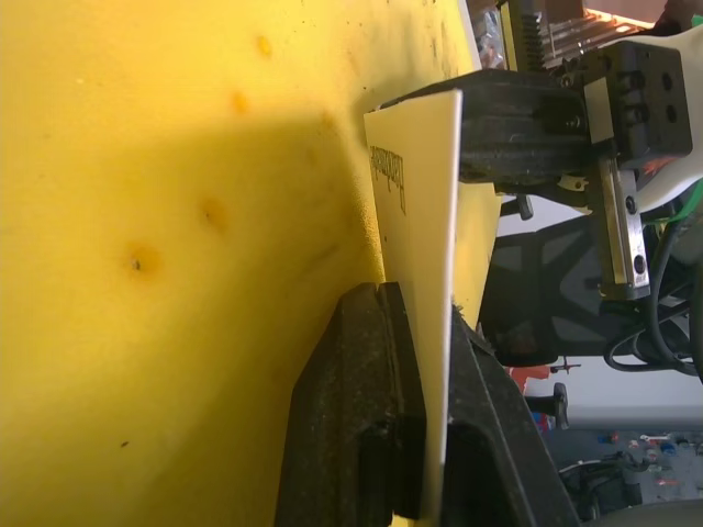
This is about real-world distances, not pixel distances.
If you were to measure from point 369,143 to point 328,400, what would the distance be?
0.223 ft

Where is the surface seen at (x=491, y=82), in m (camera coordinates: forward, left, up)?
(0.122, -0.041, 0.050)

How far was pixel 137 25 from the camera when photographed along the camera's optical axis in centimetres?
6.7

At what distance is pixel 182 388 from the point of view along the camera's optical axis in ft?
0.210

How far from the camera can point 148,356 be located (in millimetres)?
61

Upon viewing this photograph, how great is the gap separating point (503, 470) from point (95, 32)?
81 mm

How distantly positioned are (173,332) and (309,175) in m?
0.049

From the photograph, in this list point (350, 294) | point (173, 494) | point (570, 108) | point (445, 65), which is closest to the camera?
point (173, 494)

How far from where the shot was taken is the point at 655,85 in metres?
0.130

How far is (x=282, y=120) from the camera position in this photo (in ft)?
0.306

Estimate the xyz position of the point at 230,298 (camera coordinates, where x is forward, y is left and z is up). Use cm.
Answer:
(7.3, 2.0, -0.7)

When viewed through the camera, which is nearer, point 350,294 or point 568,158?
point 350,294

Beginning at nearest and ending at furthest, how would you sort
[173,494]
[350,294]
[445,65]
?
[173,494], [350,294], [445,65]

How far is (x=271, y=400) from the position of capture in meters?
0.075

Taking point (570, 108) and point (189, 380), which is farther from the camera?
point (570, 108)

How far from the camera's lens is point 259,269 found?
0.259 ft

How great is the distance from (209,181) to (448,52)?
0.787ft

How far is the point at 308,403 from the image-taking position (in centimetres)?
6.5

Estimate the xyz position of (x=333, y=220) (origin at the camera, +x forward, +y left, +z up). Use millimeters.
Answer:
(104, 4, 9)

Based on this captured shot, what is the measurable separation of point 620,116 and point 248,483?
14.1 cm

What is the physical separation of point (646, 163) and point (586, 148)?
0.018 metres

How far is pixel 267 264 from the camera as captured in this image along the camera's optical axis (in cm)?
8.1

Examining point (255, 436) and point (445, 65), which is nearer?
point (255, 436)
